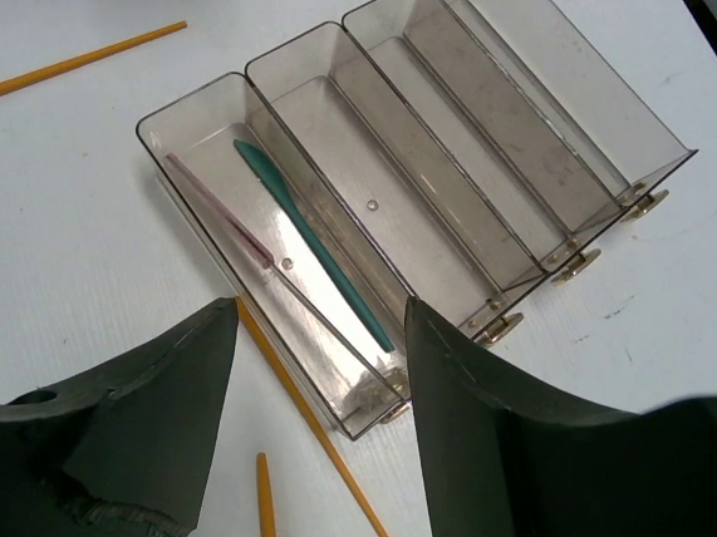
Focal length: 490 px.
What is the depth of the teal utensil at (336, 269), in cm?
35.7
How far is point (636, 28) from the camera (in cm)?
45.7
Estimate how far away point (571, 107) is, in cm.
41.2
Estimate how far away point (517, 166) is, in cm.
39.2
